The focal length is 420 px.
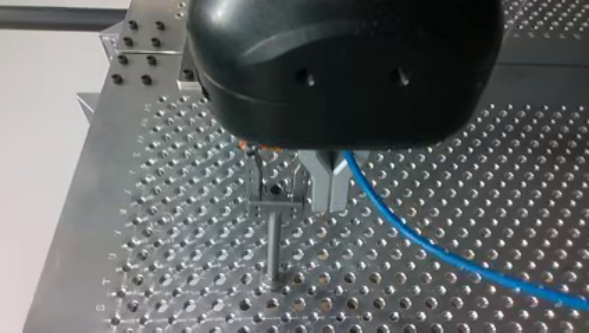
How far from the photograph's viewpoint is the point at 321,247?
0.342m

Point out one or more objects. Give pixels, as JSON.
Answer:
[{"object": "blue cable", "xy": [432, 249]}]

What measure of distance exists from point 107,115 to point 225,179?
13.8 cm

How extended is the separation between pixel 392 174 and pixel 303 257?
0.118m

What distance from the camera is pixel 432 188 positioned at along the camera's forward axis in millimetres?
382

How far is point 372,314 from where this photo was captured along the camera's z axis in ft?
1.030

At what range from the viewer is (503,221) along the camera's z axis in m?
0.367

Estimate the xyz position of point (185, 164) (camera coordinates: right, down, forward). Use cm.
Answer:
(-10.2, -1.4, 38.0)

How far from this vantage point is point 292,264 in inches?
13.09

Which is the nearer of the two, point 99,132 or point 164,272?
point 164,272

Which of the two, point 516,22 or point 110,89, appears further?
point 516,22

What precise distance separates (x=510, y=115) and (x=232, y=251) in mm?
317

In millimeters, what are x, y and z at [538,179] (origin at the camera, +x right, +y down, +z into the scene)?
(223, 0, 395)

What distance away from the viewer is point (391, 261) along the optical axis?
13.34 inches

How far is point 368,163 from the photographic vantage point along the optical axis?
39.5 centimetres

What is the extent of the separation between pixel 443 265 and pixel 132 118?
0.312 metres

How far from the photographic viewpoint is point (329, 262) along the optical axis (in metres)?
0.335
